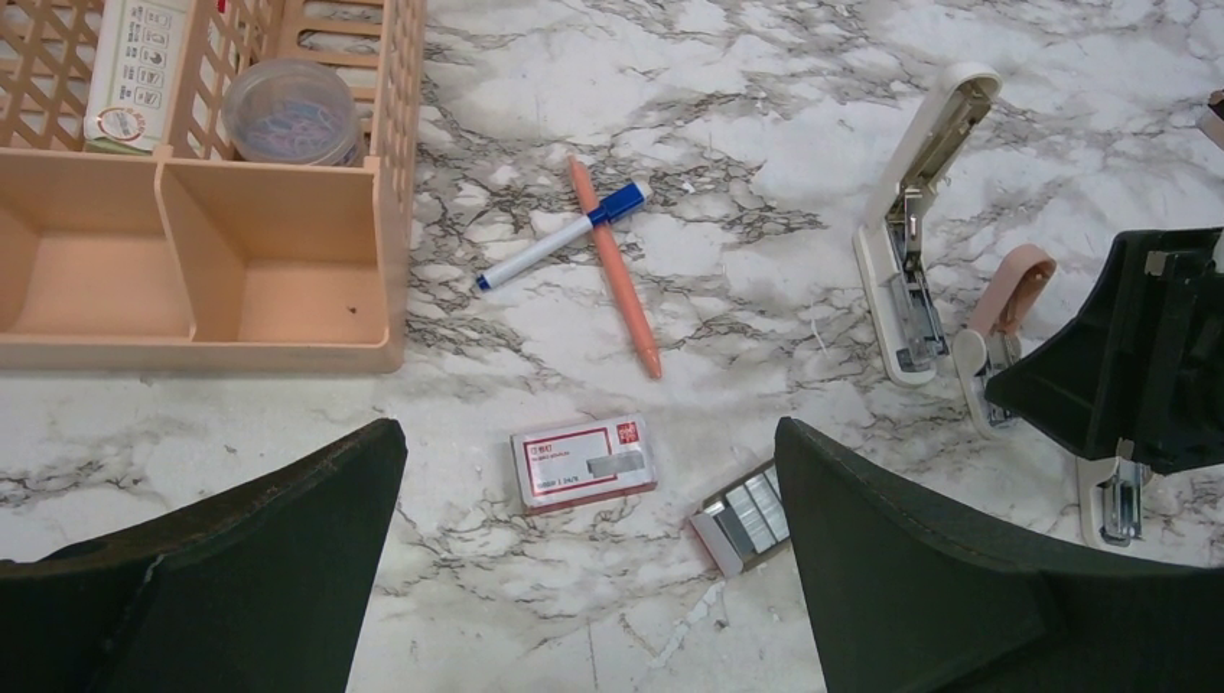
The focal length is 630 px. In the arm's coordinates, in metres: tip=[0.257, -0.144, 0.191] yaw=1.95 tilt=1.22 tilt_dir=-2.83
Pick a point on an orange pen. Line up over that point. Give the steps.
Orange pen: pixel (605, 244)
Spot straight below the gripper: (541, 506)
Gap right in the image ≈ 0.031 m
Gap up in the image ≈ 0.145 m
Image right, in the arm's axes = (cos(yaw), sin(yaw)) = (cos(1.95), sin(1.95)) = (-0.370, 0.929)
Image up, in the arm's axes = (-sin(yaw), cos(yaw)) = (-0.929, -0.370)
Move = gap right · image right + gap up · image up = 0.031 · (-0.370, 0.929) + 0.145 · (-0.929, -0.370) = (-0.146, -0.025) m
Goal = tip + move = (0.257, -0.144) + (-0.146, -0.025) = (0.111, -0.169) m
Distance to move = √((-0.146)² + (-0.025)²) = 0.148 m
Already lined up (within 0.02 m)? 0.148 ≥ 0.02, so no
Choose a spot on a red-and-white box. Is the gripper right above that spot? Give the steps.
Red-and-white box: pixel (583, 462)
Spot straight below the gripper: (541, 506)
Gap right in the image ≈ 0.019 m
Gap up in the image ≈ 0.021 m
Image right, in the arm's axes = (cos(yaw), sin(yaw)) = (cos(1.95), sin(1.95)) = (-0.370, 0.929)
Image up, in the arm's axes = (-sin(yaw), cos(yaw)) = (-0.929, -0.370)
Move = gap right · image right + gap up · image up = 0.019 · (-0.370, 0.929) + 0.021 · (-0.929, -0.370) = (-0.027, 0.010) m
Goal = tip + move = (0.257, -0.144) + (-0.027, 0.010) = (0.230, -0.134) m
Distance to move = √((-0.027)² + 0.010²) = 0.029 m
Lined up (within 0.02 m)? 0.029 ≥ 0.02, so no
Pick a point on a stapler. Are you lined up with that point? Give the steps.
Stapler: pixel (954, 109)
Spot straight below the gripper: (541, 506)
Gap right in the image ≈ 0.193 m
Gap up in the image ≈ 0.188 m
Image right, in the arm's axes = (cos(yaw), sin(yaw)) = (cos(1.95), sin(1.95)) = (-0.370, 0.929)
Image up, in the arm's axes = (-sin(yaw), cos(yaw)) = (-0.929, -0.370)
Move = gap right · image right + gap up · image up = 0.193 · (-0.370, 0.929) + 0.188 · (-0.929, -0.370) = (-0.246, 0.110) m
Goal = tip + move = (0.257, -0.144) + (-0.246, 0.110) = (0.011, -0.034) m
Distance to move = √((-0.246)² + 0.110²) = 0.269 m
Lined up (within 0.02 m)? 0.269 ≥ 0.02, so no
